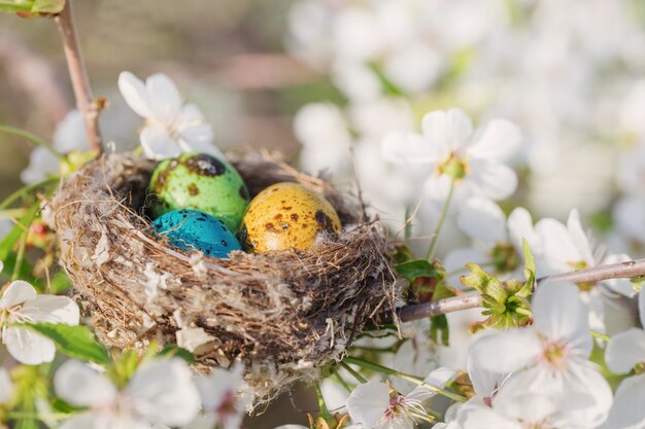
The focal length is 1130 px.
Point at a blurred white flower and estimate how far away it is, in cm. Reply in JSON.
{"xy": [549, 359], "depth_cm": 24.6}
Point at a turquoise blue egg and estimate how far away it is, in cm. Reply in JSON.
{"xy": [197, 233], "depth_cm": 29.8}
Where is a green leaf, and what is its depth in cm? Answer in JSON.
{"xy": [72, 341], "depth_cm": 25.4}
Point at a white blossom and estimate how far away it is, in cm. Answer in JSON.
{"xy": [459, 154], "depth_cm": 31.5}
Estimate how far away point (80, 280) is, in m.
0.278
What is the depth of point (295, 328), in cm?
26.8
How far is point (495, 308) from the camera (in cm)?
26.7
